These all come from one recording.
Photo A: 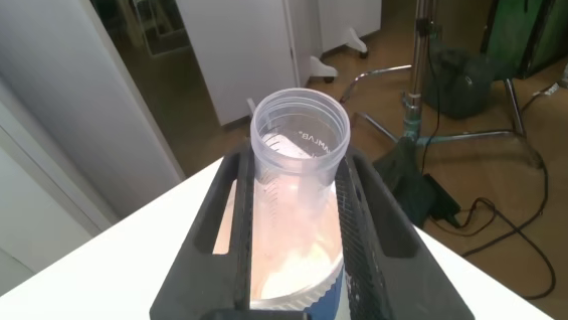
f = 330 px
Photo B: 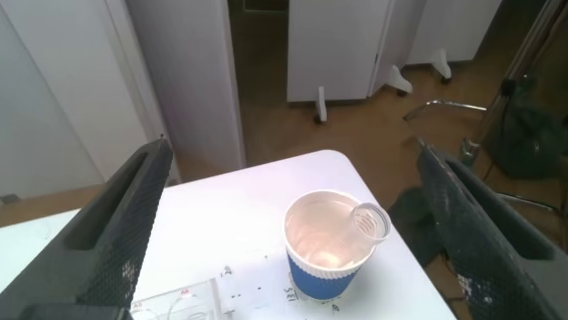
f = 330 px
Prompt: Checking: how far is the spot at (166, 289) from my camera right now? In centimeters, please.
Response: 32 cm

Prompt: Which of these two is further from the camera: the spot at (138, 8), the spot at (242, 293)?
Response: the spot at (138, 8)

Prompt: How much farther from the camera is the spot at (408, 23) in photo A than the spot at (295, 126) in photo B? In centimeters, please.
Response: 45 cm

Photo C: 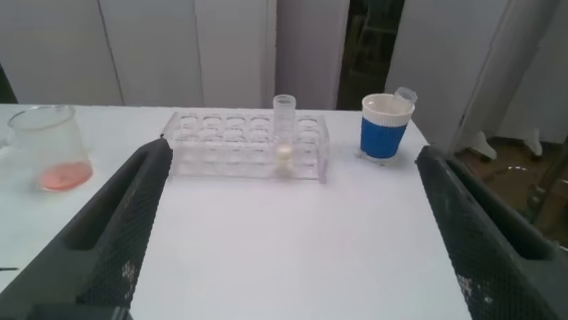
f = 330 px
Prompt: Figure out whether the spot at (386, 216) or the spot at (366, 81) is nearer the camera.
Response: the spot at (386, 216)

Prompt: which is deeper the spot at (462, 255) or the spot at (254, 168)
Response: the spot at (254, 168)

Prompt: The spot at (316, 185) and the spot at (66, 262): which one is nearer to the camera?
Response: the spot at (66, 262)

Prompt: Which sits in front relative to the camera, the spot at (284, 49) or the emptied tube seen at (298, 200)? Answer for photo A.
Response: the emptied tube seen at (298, 200)

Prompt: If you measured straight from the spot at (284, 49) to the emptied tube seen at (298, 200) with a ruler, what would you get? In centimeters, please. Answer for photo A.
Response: 136 cm

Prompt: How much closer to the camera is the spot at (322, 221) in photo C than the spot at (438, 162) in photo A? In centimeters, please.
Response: 78 cm

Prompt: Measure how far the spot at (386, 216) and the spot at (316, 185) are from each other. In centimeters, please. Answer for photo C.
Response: 11 cm

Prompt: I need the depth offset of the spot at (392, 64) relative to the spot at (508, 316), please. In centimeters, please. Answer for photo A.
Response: 152 cm

